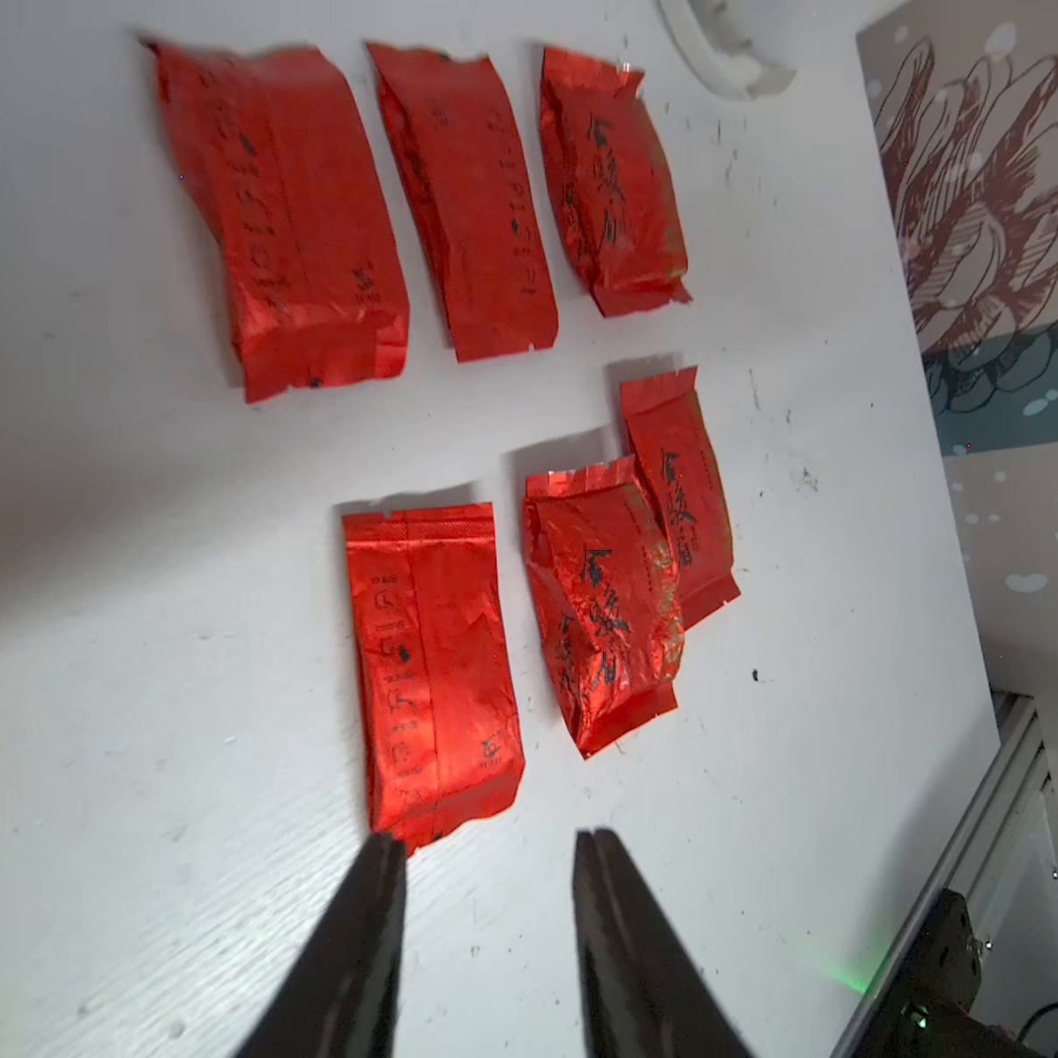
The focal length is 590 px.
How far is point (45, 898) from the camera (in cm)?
14.6
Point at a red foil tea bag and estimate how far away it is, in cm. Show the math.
Location: (443, 743)
Opposite edges: (421, 510), (450, 831)
Span in pixels = sqrt((450 - 421)^2 + (831 - 510)^2) = 322 px
Real span: about 10.2 cm
Distance from the camera = focal length * real span / span in pixels = 590 * 10.2 / 322 = 18.7 cm
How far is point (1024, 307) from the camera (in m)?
0.455
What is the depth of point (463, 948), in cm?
20.9
